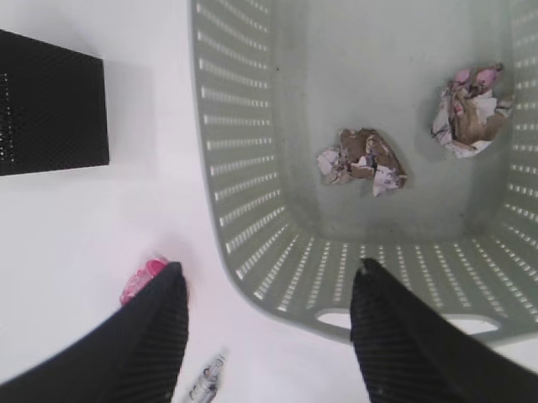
[request] Looking down the gripper's axis, how far ahead of the tips is the pen holder @ (50, 104)? [centimeters] Roughly is fine.
[reply] around 14 cm
[request] What's the vertical misalignment between the gripper heading and the pen holder @ (50, 104), seen in the wrist cam? [centimeters] Roughly is fine.
[reply] 2 cm up
[request] How far sideways must you move the gripper to be aligned with the pen holder @ (50, 104)? [centimeters] Roughly is fine.
[reply] 12 cm left
